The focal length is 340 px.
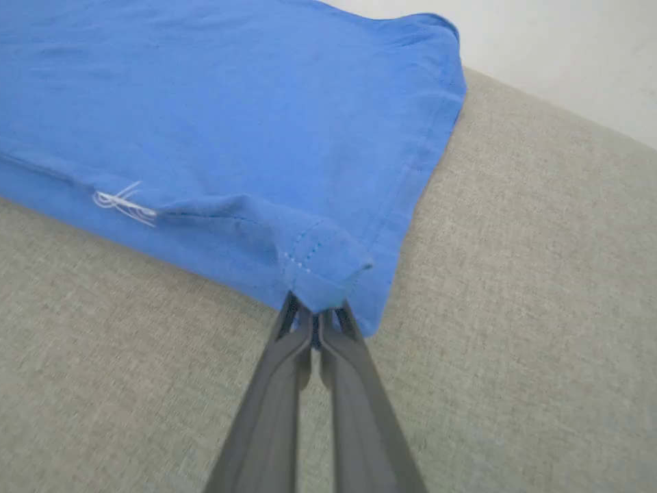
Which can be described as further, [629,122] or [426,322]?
[629,122]

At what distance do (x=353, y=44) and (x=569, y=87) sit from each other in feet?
1.012

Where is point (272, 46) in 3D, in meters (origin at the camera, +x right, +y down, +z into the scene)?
(-0.041, -0.146, 0.256)

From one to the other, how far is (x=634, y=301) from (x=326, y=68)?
0.244 m

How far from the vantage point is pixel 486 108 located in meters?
0.277

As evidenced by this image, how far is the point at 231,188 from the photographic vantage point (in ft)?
0.587

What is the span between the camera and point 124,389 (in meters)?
0.128

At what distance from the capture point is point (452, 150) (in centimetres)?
23.6

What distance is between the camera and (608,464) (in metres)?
0.138

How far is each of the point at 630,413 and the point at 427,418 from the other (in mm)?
102

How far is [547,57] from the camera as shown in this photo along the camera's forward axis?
40.9cm

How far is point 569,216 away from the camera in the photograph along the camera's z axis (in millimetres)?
217

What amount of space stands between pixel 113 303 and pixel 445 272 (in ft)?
0.521

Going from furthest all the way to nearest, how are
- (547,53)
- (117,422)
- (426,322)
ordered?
(547,53) → (426,322) → (117,422)

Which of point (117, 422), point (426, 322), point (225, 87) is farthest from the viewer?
point (225, 87)

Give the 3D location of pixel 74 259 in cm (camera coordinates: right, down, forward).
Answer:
(-11.8, 0.6, 15.1)

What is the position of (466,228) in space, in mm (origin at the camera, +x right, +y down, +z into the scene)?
(78, -10, 196)

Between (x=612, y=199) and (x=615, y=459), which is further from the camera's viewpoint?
(x=612, y=199)

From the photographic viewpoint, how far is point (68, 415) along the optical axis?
4.77 inches

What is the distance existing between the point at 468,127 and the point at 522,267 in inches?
4.76

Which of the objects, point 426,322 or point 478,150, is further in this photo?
point 478,150

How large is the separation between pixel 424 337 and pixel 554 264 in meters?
0.097

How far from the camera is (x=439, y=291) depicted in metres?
0.170
